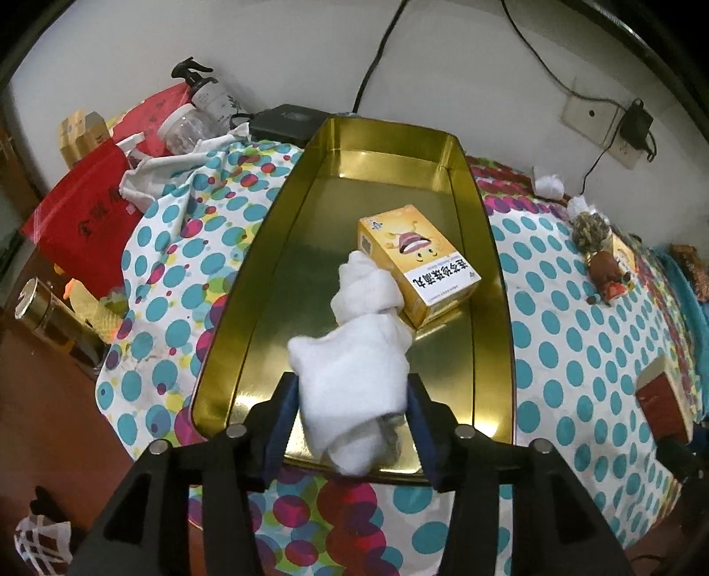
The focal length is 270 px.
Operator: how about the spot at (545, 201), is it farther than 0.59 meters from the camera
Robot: no
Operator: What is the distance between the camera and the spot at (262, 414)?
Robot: 0.086 meters
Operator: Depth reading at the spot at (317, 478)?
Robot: 0.136 meters
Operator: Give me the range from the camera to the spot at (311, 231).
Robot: 0.226 meters
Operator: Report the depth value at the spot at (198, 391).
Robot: 0.107 meters
